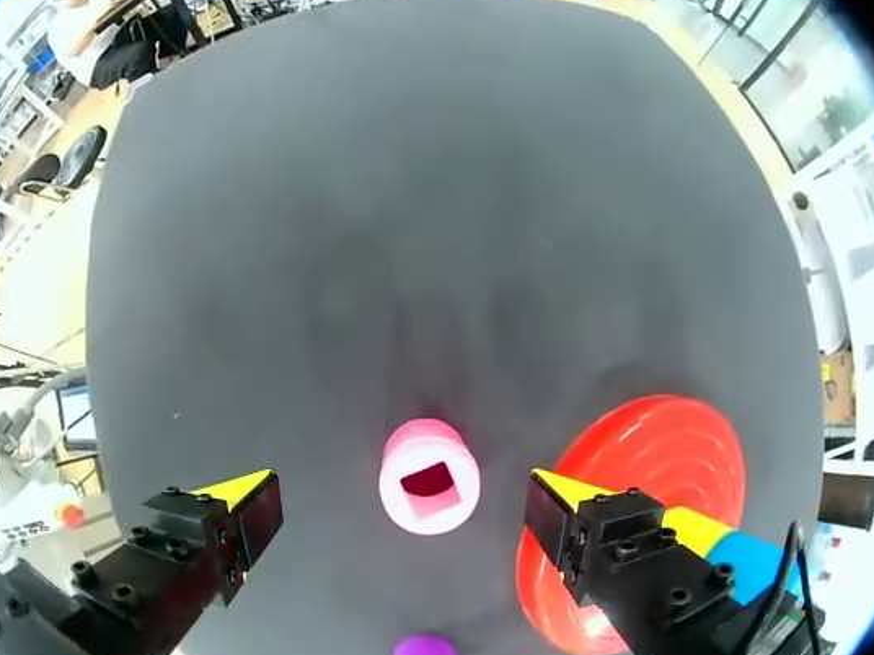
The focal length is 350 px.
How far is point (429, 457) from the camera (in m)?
0.107
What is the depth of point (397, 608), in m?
0.149
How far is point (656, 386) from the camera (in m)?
0.160
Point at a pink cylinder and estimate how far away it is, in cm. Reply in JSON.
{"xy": [431, 479], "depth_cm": 10.9}
